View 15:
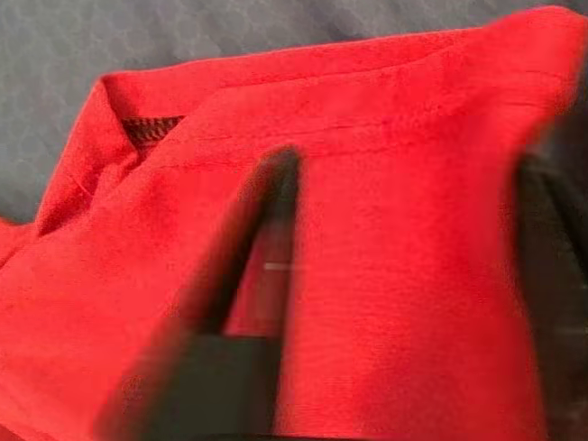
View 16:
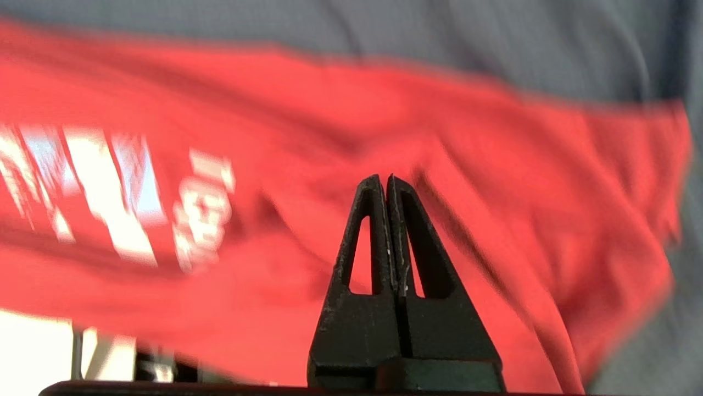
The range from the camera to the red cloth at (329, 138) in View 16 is 0.171 m.
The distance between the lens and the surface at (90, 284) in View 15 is 0.157 m.
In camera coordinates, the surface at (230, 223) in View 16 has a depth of 0.195 m.
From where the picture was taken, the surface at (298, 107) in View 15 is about 0.139 m away.
